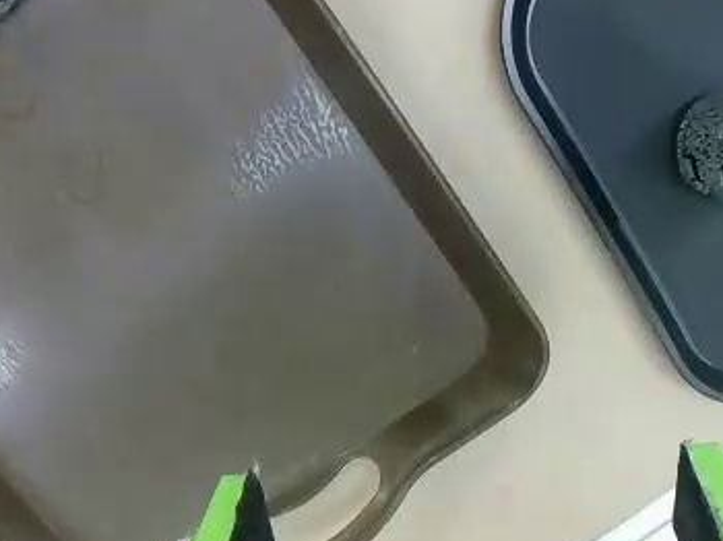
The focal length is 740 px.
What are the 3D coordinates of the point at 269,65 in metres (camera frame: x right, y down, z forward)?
(-0.040, -0.088, 0.310)

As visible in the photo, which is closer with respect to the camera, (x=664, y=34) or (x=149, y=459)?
(x=664, y=34)

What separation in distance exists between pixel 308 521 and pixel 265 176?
0.566ft

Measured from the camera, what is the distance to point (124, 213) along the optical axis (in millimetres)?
322

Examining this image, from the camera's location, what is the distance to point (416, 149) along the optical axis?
0.30 metres

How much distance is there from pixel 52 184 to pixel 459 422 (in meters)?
0.22

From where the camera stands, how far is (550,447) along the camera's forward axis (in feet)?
1.21

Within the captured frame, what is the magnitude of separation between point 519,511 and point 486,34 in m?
0.24

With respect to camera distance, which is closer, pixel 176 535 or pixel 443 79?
pixel 443 79

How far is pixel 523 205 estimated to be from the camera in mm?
334

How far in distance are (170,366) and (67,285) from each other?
2.41 inches

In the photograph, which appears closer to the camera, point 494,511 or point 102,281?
point 102,281

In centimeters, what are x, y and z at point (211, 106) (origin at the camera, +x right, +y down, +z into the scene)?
(-6.5, -7.0, 31.2)

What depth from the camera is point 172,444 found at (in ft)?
1.15

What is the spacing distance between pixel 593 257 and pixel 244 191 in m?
0.17

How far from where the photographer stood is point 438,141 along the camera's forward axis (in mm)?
325

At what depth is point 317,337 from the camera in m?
0.34

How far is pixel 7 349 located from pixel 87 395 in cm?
4.6

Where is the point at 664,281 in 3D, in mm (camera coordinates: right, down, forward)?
(148, 5, 344)

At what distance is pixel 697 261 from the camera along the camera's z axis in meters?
0.34

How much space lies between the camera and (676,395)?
36.5 cm
